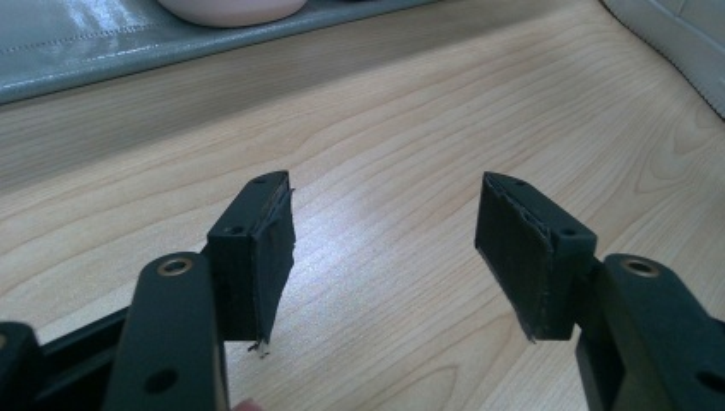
The surface at x=508, y=374 is less than 20 cm from camera, true? -> Yes
The surface at x=31, y=17 is less than 40 cm from camera, true? -> Yes
The surface at x=465, y=254 is less than 30 cm from camera, true? -> Yes
The surface at x=4, y=149 is less than 6.4 cm from camera, true? -> No
The surface at x=365, y=208 is less than 38 cm from camera, true? -> Yes
The surface at x=450, y=199 is less than 10 cm from camera, true? -> No
From this vantage point, how far off is the surface at x=166, y=48? I need it in centimetres. No need to be exact. Reply in plain English. -> Roughly 19 cm.
In three-dimensional space, how far apart are the surface at x=4, y=149 and the surface at x=365, y=208? I need it in centimetres. No need to be exact. Reply in plain English. -> roughly 15 cm
